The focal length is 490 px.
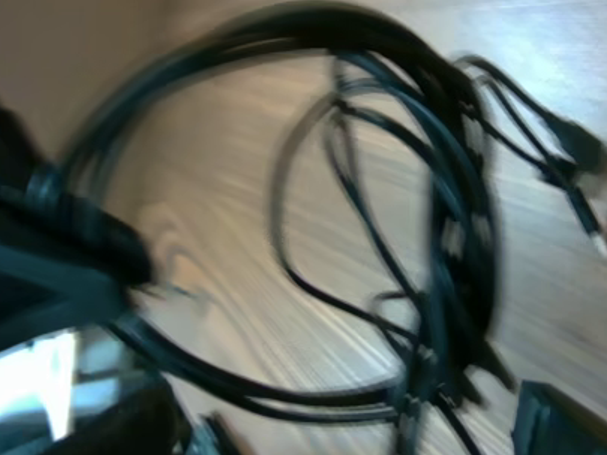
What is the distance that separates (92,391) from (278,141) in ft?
8.24

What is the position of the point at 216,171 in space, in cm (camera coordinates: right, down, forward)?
(-10.2, -6.7, 59.8)

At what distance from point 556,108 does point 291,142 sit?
260 millimetres

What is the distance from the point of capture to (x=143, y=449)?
8.3cm

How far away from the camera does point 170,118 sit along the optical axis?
2.436ft

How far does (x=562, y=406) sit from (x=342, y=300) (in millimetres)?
314

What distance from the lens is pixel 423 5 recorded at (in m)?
0.32

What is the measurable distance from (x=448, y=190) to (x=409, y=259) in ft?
0.69

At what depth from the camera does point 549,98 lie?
243 millimetres

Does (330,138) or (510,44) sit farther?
(330,138)

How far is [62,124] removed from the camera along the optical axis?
0.78 meters

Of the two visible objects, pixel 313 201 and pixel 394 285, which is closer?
pixel 394 285

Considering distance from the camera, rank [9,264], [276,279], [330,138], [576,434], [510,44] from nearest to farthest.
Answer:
1. [576,434]
2. [9,264]
3. [510,44]
4. [330,138]
5. [276,279]

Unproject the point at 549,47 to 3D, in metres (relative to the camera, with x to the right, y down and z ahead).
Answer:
(0.130, -0.096, 0.243)

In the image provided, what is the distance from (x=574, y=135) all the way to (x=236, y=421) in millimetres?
457

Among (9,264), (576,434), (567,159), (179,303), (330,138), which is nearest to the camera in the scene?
(576,434)

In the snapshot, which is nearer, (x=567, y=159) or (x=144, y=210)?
(x=567, y=159)

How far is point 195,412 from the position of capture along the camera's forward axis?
2.112 feet

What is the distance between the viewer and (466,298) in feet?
0.41

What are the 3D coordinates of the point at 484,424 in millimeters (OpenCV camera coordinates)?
(106, 115, 272)

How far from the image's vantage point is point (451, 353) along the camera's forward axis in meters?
0.12

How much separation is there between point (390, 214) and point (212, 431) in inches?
14.16

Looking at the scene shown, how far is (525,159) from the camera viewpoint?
254 millimetres
